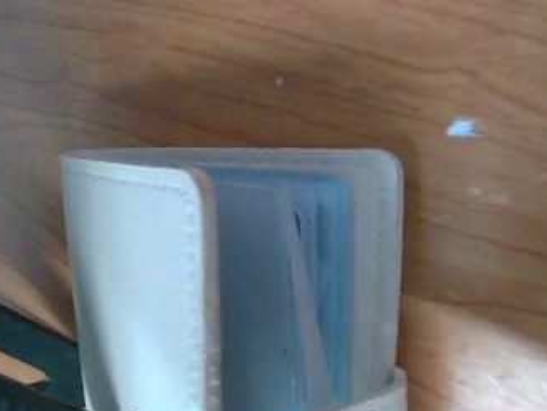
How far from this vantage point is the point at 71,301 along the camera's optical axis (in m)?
0.182

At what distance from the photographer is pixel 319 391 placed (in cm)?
12.2

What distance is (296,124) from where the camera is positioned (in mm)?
136

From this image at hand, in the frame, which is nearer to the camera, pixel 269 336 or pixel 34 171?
pixel 269 336

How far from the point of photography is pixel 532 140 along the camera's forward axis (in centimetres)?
11.4

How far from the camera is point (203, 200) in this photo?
4.02 inches

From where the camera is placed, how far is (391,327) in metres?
0.126

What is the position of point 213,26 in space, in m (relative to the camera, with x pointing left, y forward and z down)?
(0.013, 0.143, -0.038)

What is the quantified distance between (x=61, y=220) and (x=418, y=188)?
3.97 inches

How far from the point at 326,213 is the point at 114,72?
0.068 meters

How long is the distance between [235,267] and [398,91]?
0.147 feet

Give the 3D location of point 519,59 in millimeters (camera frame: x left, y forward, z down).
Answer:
(-40, 113, -24)

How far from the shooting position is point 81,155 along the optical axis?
14.0 centimetres

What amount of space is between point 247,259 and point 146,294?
0.022 m

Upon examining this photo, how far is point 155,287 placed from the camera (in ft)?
0.368

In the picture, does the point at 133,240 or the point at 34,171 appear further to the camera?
the point at 34,171

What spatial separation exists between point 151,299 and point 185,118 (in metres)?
0.052

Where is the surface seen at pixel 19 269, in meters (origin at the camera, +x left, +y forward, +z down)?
(0.077, 0.192, 0.019)

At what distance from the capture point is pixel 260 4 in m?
0.136

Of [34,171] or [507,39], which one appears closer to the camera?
[507,39]
